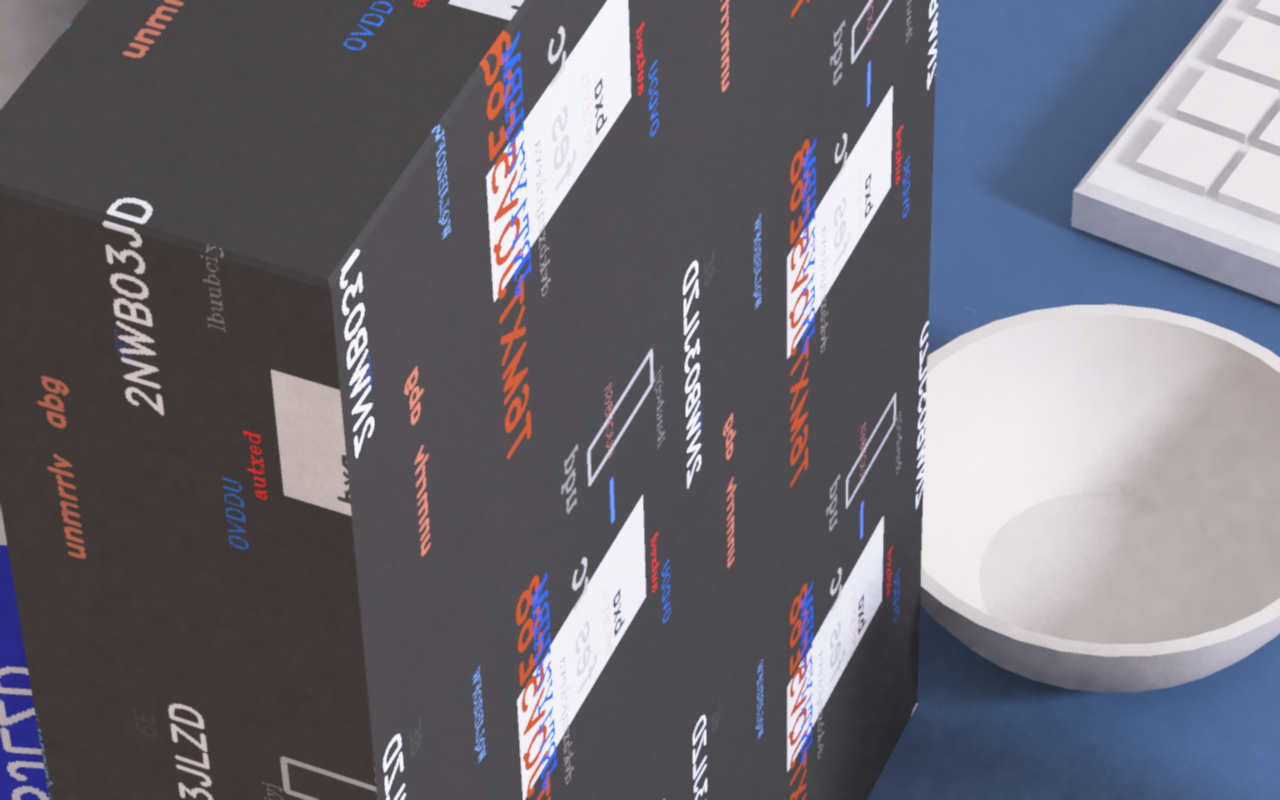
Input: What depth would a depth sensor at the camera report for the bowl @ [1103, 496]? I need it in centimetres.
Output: 94.6 centimeters
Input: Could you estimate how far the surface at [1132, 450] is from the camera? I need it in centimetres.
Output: 94.7 centimeters
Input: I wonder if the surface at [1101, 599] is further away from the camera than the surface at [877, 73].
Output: yes
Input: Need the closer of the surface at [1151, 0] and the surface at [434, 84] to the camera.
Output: the surface at [434, 84]
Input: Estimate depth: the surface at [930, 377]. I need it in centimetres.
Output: 93.0 centimeters
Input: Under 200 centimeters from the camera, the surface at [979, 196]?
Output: yes
